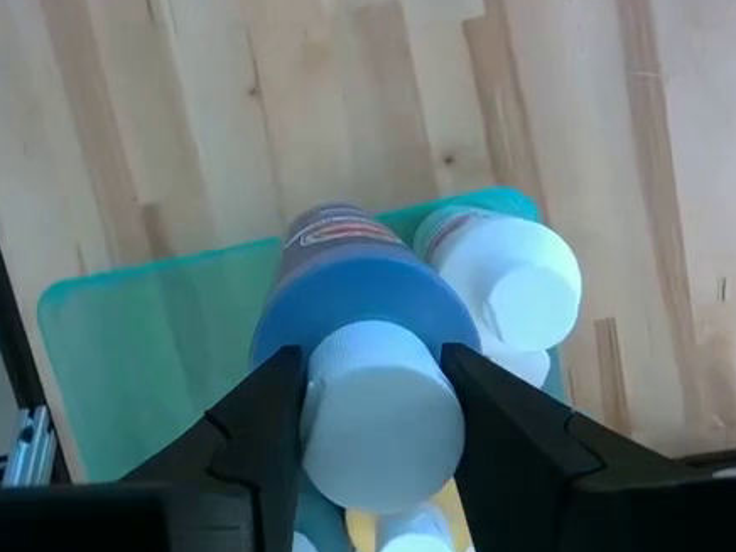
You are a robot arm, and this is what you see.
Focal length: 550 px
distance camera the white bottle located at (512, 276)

16.6 cm

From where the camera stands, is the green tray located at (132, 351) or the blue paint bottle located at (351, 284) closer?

The blue paint bottle

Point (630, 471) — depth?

6.2 cm

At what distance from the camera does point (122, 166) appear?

32.3 cm

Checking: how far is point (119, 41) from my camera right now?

31.2 cm

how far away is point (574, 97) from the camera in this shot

31.4 cm

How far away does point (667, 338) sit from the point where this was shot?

33.4 cm

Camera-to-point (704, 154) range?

31.8 cm

